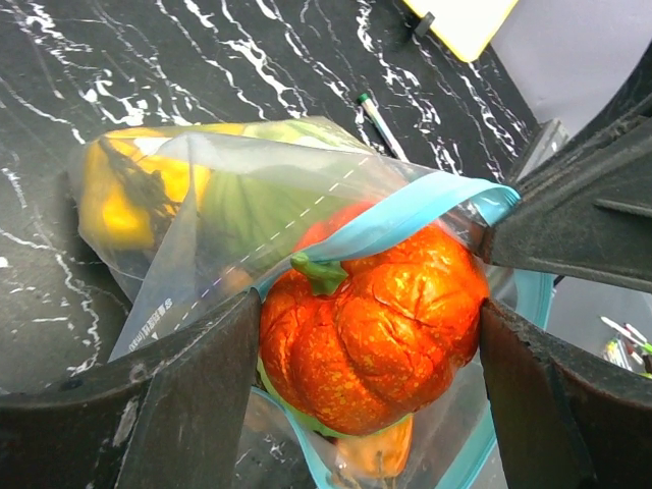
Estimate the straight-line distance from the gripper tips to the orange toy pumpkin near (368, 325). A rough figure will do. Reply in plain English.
The orange toy pumpkin near (368, 325) sits 3 centimeters from the gripper's fingertips.
